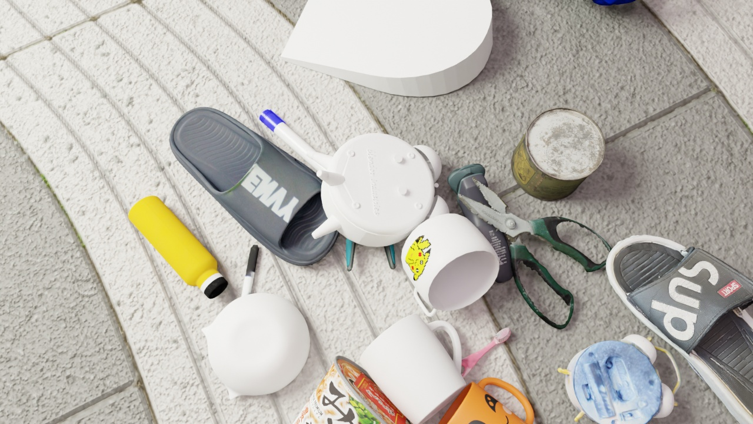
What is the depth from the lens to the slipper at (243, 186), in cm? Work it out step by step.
Opposite edges: (187, 111), (328, 252)
Real size across the view ≈ 23.9 cm
Apparent size = sqrt((328 - 187)^2 + (252 - 111)^2) = 199 px
Focal length ≈ 540 px
Depth = focal length * real size / apparent size = 540 * 23.9 / 199 = 64.9 cm
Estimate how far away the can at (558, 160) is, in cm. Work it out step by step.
Opposite edges: (592, 120), (523, 189)
Real size across the view ≈ 11.7 cm
Apparent size = sqrt((592 - 523)^2 + (189 - 120)^2) = 98 px
Depth = focal length * real size / apparent size = 540 * 11.7 / 98 = 64.5 cm
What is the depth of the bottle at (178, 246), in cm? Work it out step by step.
Opposite edges: (137, 201), (221, 293)
Real size across the view ≈ 14.7 cm
Apparent size = sqrt((221 - 137)^2 + (293 - 201)^2) = 125 px
Depth = focal length * real size / apparent size = 540 * 14.7 / 125 = 63.5 cm
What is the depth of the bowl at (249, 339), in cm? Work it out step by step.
Opposite edges: (206, 343), (309, 343)
Real size across the view ≈ 11.4 cm
Apparent size = 309 - 206 = 103 px
Depth = focal length * real size / apparent size = 540 * 11.4 / 103 = 59.8 cm
